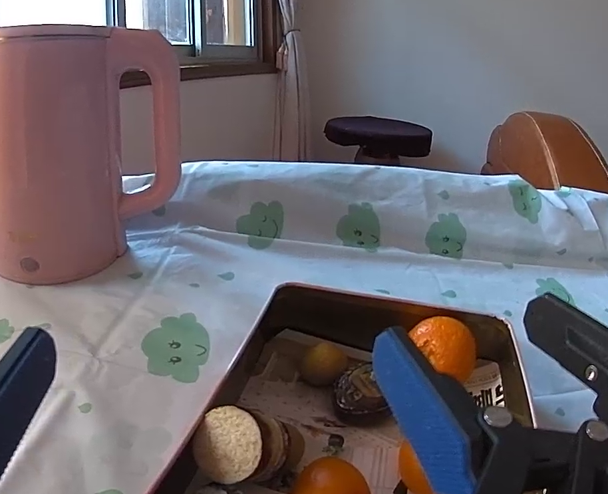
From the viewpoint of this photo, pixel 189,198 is 40.0 centimeters away.
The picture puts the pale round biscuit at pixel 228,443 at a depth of 14.0 centimeters.
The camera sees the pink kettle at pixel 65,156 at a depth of 27.3 centimeters.
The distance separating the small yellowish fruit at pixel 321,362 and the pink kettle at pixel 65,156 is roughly 24.3 centimeters.
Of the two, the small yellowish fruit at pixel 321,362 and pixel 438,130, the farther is pixel 438,130.
